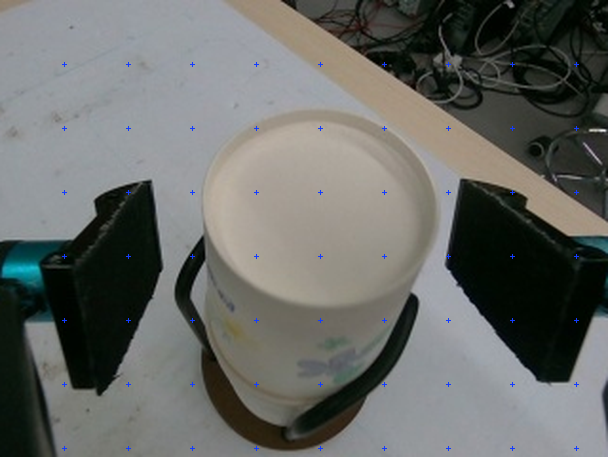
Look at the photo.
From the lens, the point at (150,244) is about 10.2 cm away.
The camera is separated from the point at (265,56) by 41.8 cm.
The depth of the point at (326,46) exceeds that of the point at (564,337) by 37.5 cm.
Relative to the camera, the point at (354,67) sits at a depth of 43.8 cm.
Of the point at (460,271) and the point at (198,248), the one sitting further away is the point at (198,248).
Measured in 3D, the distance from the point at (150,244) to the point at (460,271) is 7.9 cm.
